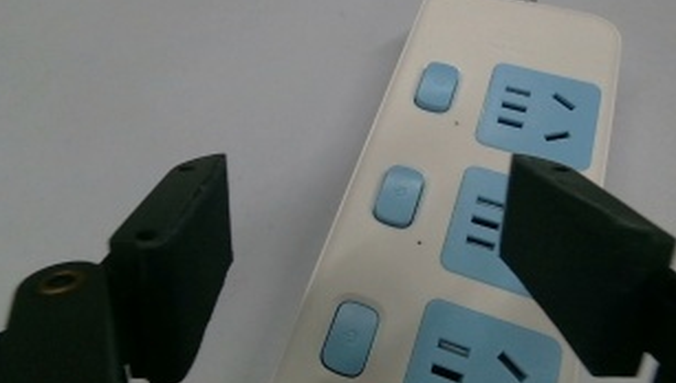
1. Depth-wise, the spot at (331, 364) or the spot at (150, 78): which comes first?
The spot at (331, 364).
2. What's the range from the camera to the spot at (472, 223)? In meters, please.
0.133 m.
3. The spot at (210, 249) — depth? In meters, please.
0.087 m.
4. hey which is further back, the spot at (223, 82) or the spot at (505, 368)
The spot at (223, 82).
5. Based on this photo, what's the distance between the spot at (472, 223) and the spot at (505, 368)? In meters, please.
0.038 m.
6. quick q: the spot at (467, 60) under 0.076 m from the cam?
No.
